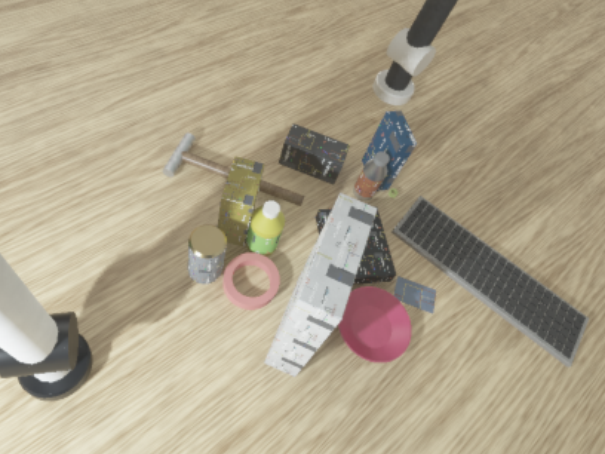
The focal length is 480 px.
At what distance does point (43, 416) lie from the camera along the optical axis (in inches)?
30.69

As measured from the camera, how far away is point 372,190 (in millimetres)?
1071

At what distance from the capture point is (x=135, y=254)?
93.4 cm

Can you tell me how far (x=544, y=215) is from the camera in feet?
3.93

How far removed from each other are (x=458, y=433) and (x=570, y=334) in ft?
1.09

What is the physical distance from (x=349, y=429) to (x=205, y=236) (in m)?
0.41

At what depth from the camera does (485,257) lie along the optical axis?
1078 mm

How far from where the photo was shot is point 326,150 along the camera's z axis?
105.7cm

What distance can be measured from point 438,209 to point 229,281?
51.2cm

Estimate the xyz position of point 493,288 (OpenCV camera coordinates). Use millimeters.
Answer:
(403, 127, 1047)

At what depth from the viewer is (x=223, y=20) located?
131.5 centimetres

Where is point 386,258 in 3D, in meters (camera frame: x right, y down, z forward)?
(0.171, 0.063, 1.001)

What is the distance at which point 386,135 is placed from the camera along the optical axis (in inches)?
40.55

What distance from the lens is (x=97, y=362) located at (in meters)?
0.83

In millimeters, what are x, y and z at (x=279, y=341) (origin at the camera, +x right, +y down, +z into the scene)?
(-36, 176, 772)
